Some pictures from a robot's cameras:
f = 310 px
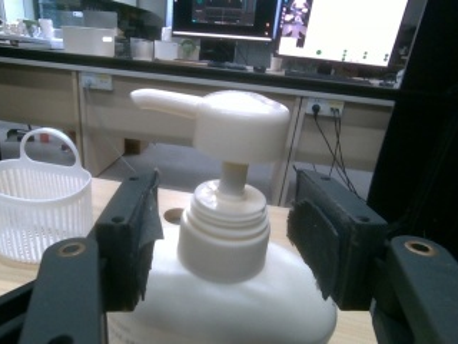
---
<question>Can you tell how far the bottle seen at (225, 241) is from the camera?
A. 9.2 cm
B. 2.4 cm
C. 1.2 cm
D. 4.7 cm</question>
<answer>A</answer>
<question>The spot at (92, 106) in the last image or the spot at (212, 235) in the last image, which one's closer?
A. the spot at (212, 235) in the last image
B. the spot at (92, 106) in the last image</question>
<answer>A</answer>
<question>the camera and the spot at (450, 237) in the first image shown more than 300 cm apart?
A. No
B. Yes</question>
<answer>A</answer>
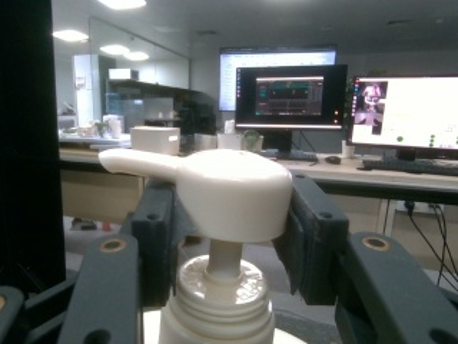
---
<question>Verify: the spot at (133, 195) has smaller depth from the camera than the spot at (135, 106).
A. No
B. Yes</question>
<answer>B</answer>
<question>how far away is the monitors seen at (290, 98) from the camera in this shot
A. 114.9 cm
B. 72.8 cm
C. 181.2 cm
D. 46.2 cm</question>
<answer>C</answer>
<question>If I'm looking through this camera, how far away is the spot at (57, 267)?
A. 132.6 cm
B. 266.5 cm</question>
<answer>A</answer>
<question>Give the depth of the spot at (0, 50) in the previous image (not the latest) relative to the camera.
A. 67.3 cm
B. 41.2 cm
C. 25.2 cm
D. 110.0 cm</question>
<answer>D</answer>
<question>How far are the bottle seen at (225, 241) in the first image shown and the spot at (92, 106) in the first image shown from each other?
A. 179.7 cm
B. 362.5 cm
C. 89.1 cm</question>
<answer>A</answer>
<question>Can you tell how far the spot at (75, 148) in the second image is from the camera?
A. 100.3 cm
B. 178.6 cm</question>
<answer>B</answer>
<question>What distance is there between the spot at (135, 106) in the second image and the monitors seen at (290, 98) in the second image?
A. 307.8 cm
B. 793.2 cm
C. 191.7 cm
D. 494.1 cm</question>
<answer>A</answer>
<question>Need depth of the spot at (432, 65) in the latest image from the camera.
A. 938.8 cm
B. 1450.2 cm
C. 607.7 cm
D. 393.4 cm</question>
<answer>D</answer>
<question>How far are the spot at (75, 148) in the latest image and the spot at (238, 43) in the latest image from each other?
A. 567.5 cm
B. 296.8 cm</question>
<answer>B</answer>
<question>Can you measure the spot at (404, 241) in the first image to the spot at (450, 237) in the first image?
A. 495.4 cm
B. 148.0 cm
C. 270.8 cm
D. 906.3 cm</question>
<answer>B</answer>
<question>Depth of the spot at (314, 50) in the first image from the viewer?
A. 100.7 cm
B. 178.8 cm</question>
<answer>B</answer>
